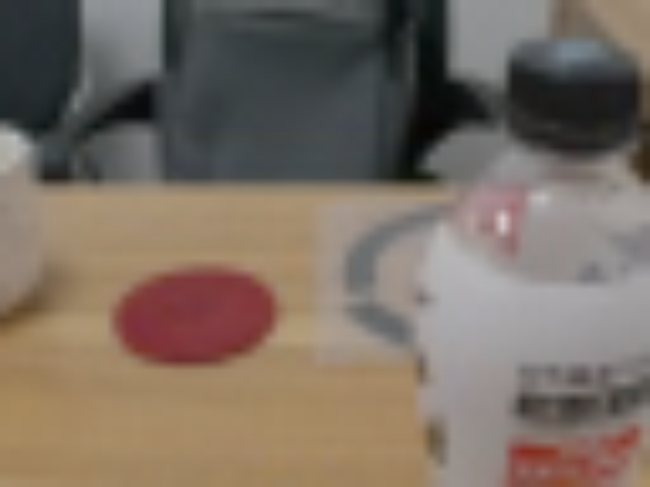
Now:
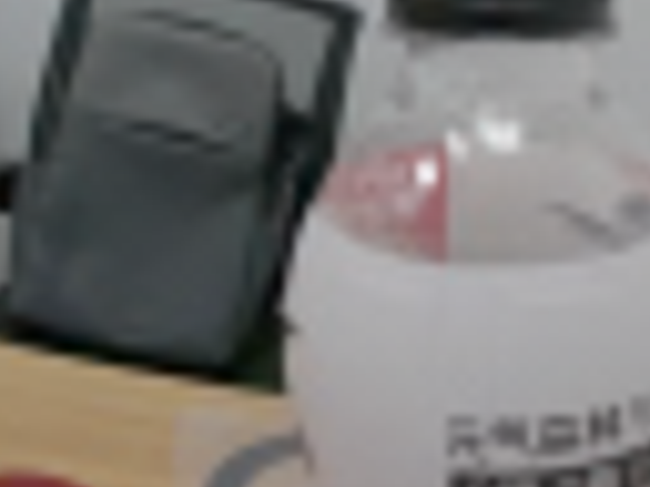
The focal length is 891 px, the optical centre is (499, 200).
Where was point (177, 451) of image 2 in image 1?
[319, 233]
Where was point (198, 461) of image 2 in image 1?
[338, 238]
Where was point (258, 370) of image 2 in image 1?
hidden
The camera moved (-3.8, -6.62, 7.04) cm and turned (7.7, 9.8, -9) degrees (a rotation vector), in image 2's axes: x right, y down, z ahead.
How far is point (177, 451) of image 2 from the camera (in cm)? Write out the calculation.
Same point in image 1: (319, 233)
Lens distortion: too large to triangulate
Depth by eye ≈ 43.9 cm
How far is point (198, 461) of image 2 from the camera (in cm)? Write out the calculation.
Same point in image 1: (338, 238)
Lens distortion: too large to triangulate
Depth by eye ≈ 43.5 cm
